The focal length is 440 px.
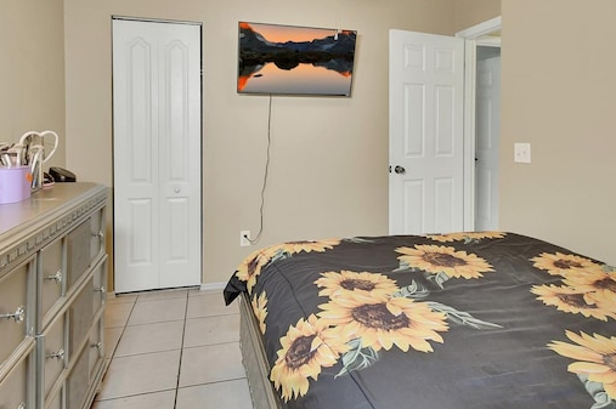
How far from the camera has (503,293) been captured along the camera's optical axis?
128 centimetres

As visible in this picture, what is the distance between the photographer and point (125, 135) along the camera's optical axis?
10.7 feet

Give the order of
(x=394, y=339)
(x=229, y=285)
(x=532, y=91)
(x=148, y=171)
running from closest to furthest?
(x=394, y=339) < (x=229, y=285) < (x=532, y=91) < (x=148, y=171)

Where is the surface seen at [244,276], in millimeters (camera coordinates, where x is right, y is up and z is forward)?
(-266, -304, 1876)

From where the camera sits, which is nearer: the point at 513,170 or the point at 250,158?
the point at 513,170

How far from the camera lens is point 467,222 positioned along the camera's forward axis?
3962 millimetres

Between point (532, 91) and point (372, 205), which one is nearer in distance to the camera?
point (532, 91)

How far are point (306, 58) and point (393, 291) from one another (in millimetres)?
2638

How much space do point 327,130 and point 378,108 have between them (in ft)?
1.63

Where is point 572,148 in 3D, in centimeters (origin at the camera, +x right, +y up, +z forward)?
(135, 28, 223)

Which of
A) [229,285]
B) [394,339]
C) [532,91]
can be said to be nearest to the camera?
[394,339]

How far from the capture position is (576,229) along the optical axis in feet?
7.28

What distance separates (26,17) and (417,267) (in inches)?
96.5

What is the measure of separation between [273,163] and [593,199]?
2221 mm

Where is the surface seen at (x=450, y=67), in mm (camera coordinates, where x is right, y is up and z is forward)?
(1230, 1184, 3829)

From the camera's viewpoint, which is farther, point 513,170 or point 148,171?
point 148,171

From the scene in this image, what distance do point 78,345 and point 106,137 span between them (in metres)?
2.05

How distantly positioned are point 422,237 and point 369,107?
200cm

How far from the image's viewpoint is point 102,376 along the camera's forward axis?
2.02 meters

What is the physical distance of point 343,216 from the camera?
3.77m

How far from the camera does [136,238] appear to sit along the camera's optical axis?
335 cm

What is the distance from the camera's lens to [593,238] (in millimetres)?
2123

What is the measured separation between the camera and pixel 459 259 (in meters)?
1.63
